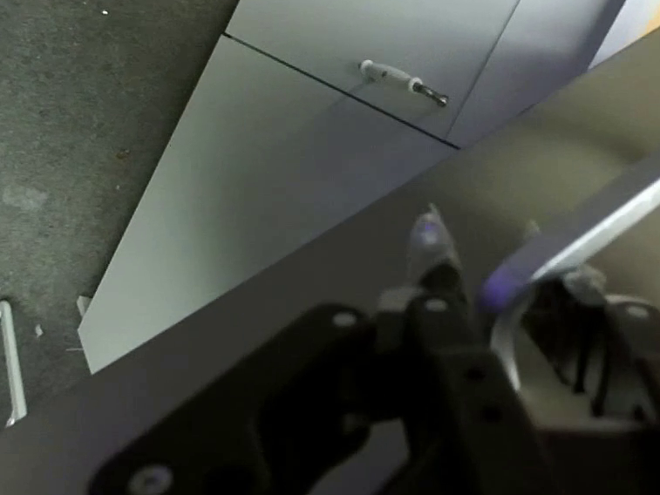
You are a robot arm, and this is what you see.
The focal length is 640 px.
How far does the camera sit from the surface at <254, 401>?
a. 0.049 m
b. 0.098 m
b. 0.098 m
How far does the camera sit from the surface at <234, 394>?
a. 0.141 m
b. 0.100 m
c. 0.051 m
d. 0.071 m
b. 0.100 m
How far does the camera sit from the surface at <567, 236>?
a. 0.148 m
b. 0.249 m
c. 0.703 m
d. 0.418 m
a. 0.148 m
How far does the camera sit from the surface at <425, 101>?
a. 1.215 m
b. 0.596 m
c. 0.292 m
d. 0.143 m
b. 0.596 m
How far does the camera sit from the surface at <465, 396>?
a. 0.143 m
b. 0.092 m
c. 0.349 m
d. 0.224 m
b. 0.092 m
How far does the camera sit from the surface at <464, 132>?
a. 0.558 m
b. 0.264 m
a. 0.558 m
